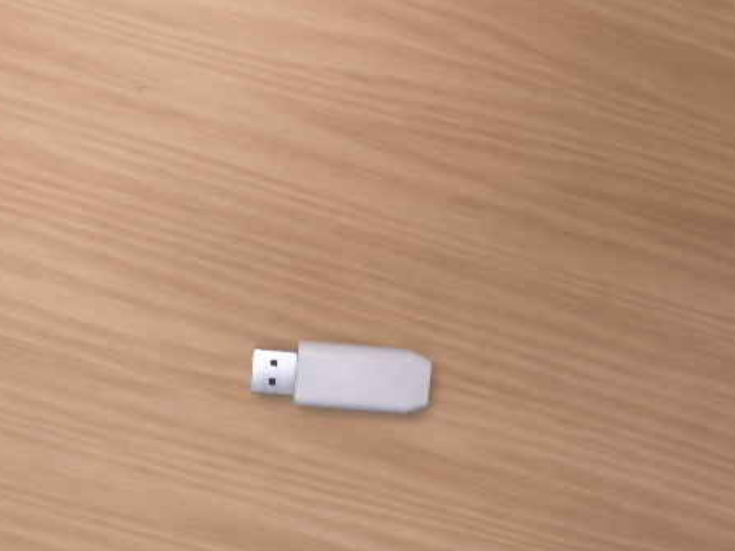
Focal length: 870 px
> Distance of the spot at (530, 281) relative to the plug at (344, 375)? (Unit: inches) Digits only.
2.3
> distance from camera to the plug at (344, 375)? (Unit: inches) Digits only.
9.2
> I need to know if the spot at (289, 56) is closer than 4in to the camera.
no
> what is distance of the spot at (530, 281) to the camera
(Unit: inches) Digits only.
9.5
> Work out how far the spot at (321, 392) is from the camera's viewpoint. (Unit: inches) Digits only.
9.2
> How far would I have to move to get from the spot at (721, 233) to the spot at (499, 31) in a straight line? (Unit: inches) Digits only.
3.3
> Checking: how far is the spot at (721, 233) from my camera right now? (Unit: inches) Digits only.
9.6
